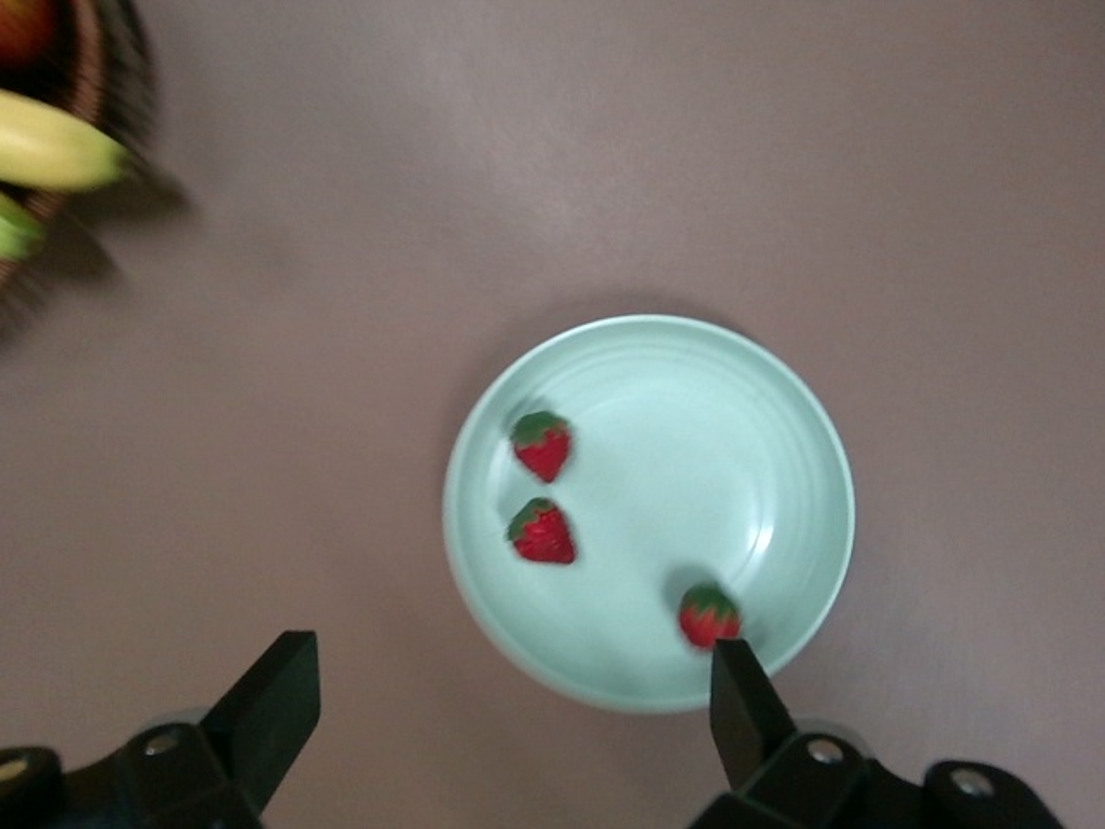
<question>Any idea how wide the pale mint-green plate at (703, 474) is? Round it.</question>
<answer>8 inches</answer>
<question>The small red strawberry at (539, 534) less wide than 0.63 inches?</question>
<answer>no</answer>
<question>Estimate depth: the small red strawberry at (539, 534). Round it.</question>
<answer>13 inches</answer>
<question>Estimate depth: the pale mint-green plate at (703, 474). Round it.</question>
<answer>14 inches</answer>
